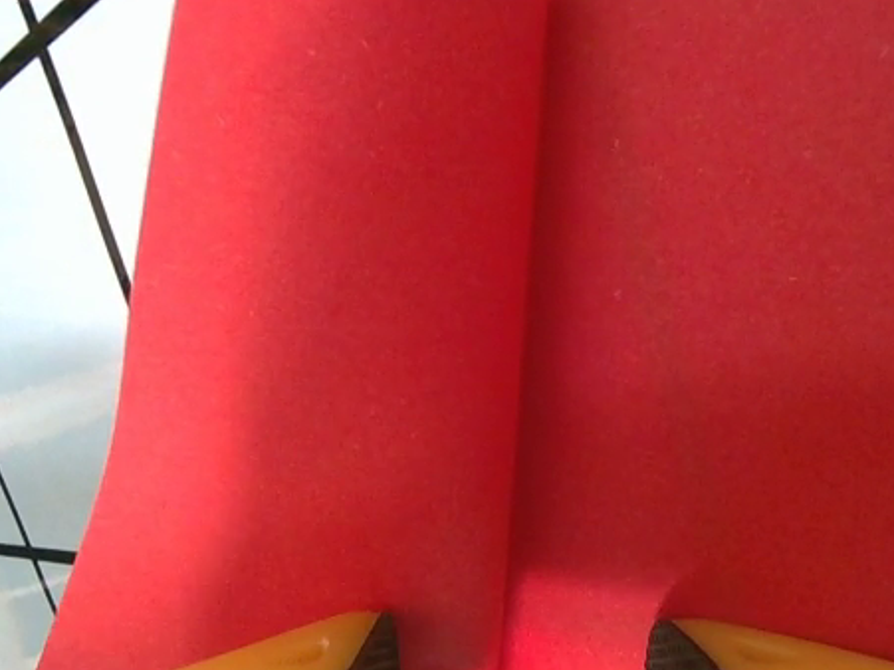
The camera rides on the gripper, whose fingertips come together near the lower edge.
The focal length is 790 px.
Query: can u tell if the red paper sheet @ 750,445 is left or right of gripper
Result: right
